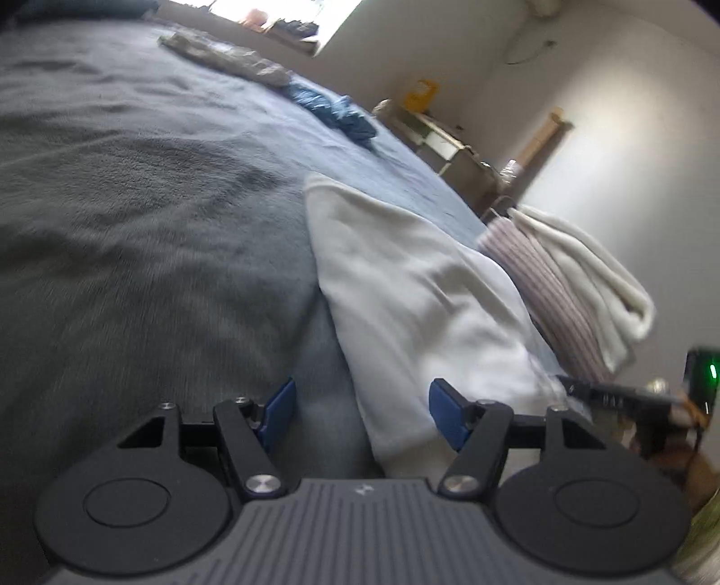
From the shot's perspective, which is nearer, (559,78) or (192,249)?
(192,249)

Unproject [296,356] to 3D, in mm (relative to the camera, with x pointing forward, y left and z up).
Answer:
(169, 33, -24)

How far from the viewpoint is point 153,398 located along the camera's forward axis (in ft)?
0.356

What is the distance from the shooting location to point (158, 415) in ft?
0.270

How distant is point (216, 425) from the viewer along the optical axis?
0.089 m

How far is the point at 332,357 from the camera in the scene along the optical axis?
0.184 meters

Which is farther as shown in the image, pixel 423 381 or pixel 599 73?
pixel 599 73

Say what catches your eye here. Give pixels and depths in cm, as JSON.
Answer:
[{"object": "white garment", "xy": [405, 288], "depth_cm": 21.9}, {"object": "grey bed", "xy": [134, 189], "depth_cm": 17.0}, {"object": "cream towel", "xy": [598, 274], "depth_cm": 39.5}, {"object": "blue cloth", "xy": [335, 110], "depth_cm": 68.6}, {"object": "striped cloth", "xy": [553, 288], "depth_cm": 45.1}]

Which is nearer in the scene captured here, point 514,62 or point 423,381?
point 423,381

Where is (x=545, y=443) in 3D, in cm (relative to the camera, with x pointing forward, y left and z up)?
(7.2, -4.7, -3.4)

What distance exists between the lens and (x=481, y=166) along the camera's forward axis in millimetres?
1898

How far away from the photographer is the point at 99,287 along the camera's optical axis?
0.387 ft

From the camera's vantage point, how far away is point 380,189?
0.487 m

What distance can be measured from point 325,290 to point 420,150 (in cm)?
211.2

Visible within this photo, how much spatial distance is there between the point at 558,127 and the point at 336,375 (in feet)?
7.813

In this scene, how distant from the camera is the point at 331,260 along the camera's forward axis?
0.217m

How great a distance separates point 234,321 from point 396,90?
2.539m

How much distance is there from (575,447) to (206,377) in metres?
0.138
